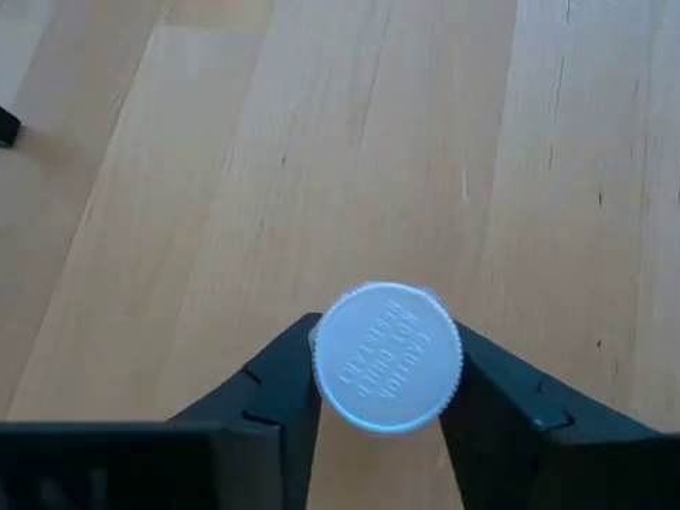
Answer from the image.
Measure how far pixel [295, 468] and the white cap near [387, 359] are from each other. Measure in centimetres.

roughly 2.6cm

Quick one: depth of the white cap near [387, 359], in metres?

roughly 0.086m

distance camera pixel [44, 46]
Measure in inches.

roughly 7.6in

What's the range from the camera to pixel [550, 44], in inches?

roughly 6.5in

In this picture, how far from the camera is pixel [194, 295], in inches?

roughly 6.0in

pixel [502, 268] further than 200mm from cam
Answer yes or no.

no

